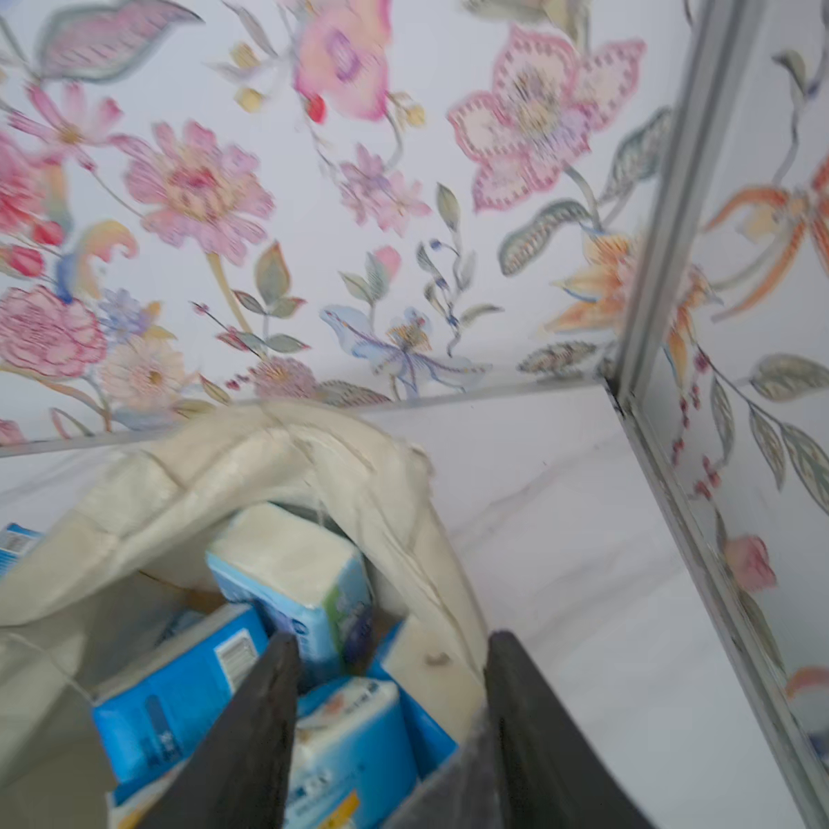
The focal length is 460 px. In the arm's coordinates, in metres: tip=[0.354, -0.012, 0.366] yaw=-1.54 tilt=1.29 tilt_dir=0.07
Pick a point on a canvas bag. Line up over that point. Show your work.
Canvas bag: at (291, 453)
Going straight down, the gripper lands: below the image
Offset right in the image ≈ -0.077 m
Offset up in the image ≈ 0.150 m
Image right, in the arm's axes = (cos(yaw), sin(yaw)) = (cos(-1.54), sin(-1.54)) = (0.031, -1.000)
Image up, in the arm's axes = (-sin(yaw), cos(yaw)) = (1.000, 0.031)
Move = offset right * image right + offset up * image up = -0.077 * (0.031, -1.000) + 0.150 * (1.000, 0.031) = (0.148, 0.082) m
New position = tip + move = (0.354, -0.012) + (0.148, 0.082) = (0.502, 0.070) m
Length of the move = sqrt(0.148^2 + 0.082^2) = 0.169 m
Already lined up (within 0.02 m)? 0.169 >= 0.02, so no
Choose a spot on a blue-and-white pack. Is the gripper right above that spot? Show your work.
Blue-and-white pack: at (163, 700)
Going straight down, the gripper lands: below the image
Offset right in the image ≈ -0.149 m
Offset up in the image ≈ 0.044 m
Image right, in the arm's axes = (cos(yaw), sin(yaw)) = (cos(-1.54), sin(-1.54)) = (0.031, -1.000)
Image up, in the arm's axes = (-sin(yaw), cos(yaw)) = (1.000, 0.031)
Move = offset right * image right + offset up * image up = -0.149 * (0.031, -1.000) + 0.044 * (1.000, 0.031) = (0.039, 0.150) m
New position = tip + move = (0.354, -0.012) + (0.039, 0.150) = (0.393, 0.138) m
Length of the move = sqrt(0.039^2 + 0.150^2) = 0.155 m
Lined up (within 0.02 m)? 0.155 >= 0.02, so no
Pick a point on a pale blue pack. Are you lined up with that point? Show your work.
Pale blue pack: at (351, 767)
Going straight down, the gripper lands: below the image
Offset right in the image ≈ -0.046 m
Offset up in the image ≈ 0.016 m
Image right, in the arm's axes = (cos(yaw), sin(yaw)) = (cos(-1.54), sin(-1.54)) = (0.031, -1.000)
Image up, in the arm's axes = (-sin(yaw), cos(yaw)) = (1.000, 0.031)
Move = offset right * image right + offset up * image up = -0.046 * (0.031, -1.000) + 0.016 * (1.000, 0.031) = (0.015, 0.046) m
New position = tip + move = (0.354, -0.012) + (0.015, 0.046) = (0.369, 0.034) m
Length of the move = sqrt(0.015^2 + 0.046^2) = 0.048 m
Lined up (within 0.02 m)? 0.048 >= 0.02, so no
